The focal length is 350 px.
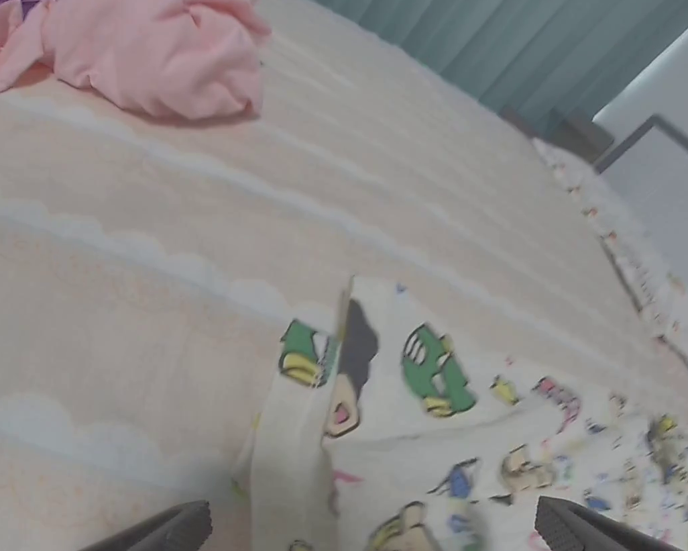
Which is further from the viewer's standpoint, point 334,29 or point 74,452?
point 334,29

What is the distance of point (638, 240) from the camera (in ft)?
2.09

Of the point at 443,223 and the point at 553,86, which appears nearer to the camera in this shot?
the point at 443,223

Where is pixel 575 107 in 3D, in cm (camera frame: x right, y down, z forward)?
(105.9, -83.5, 138.7)

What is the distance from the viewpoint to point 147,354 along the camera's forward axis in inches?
4.39

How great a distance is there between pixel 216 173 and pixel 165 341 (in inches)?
4.34

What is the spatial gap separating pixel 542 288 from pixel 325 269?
0.834 ft

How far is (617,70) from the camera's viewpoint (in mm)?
1186

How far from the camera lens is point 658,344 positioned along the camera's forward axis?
1.648 ft

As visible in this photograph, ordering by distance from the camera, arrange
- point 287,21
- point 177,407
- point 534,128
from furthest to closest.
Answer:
point 534,128 > point 287,21 > point 177,407

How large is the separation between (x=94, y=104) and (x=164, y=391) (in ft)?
0.63

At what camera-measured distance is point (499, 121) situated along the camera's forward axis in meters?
1.06

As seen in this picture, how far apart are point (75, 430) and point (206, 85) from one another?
0.645 feet

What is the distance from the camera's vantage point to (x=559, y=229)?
53.9 cm

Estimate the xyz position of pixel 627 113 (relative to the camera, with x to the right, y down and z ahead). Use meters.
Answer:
(1.187, -0.752, 1.172)

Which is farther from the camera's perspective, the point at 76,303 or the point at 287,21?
the point at 287,21

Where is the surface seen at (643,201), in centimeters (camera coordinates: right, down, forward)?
(104.4, -30.9, 98.1)

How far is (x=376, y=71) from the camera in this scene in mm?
582

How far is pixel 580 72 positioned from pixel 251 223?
1765mm

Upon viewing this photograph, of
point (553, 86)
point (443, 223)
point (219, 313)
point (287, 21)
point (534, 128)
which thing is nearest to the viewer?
point (219, 313)

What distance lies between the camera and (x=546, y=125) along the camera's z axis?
4.884 ft

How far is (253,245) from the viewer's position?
0.17 m

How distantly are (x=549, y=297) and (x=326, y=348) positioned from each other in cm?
27.5
